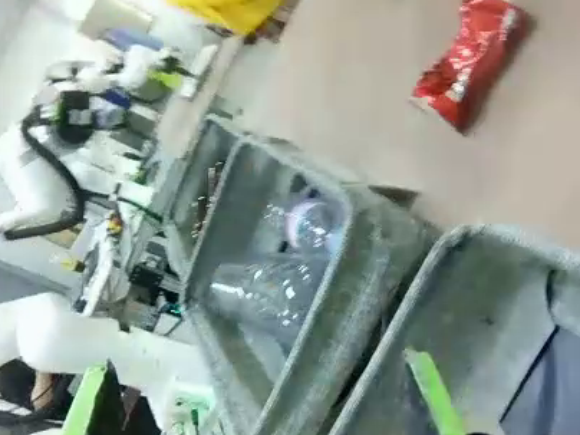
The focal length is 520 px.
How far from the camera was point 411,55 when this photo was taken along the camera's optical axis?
0.558 m

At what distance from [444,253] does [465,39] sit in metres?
0.232

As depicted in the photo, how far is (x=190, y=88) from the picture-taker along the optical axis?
101.39 inches

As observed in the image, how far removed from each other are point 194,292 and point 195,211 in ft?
1.070

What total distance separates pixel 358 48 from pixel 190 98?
76.10 inches

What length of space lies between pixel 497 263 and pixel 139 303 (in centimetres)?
255.1

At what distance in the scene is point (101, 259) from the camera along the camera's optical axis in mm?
2555

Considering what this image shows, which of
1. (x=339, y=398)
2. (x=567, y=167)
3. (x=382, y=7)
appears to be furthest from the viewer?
(x=382, y=7)

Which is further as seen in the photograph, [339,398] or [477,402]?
[339,398]

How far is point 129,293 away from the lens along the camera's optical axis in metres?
2.594

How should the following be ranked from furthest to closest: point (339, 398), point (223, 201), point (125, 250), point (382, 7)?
1. point (125, 250)
2. point (382, 7)
3. point (223, 201)
4. point (339, 398)

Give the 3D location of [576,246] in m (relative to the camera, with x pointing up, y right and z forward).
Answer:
(-0.016, 0.179, 0.290)

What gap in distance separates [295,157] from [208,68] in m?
2.050

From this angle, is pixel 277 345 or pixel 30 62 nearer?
pixel 277 345

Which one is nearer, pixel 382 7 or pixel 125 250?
pixel 382 7

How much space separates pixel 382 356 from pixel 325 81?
0.544 m

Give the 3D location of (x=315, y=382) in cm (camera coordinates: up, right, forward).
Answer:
(-12.2, 2.0, 37.2)

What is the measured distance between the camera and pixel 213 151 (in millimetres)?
917

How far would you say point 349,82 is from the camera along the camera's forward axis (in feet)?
2.203

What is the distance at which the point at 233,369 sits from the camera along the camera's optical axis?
495 mm

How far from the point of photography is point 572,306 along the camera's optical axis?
264 millimetres

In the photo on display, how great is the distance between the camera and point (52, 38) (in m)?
5.124

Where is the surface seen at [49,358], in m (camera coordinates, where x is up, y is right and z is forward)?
(-0.237, -0.402, 0.785)
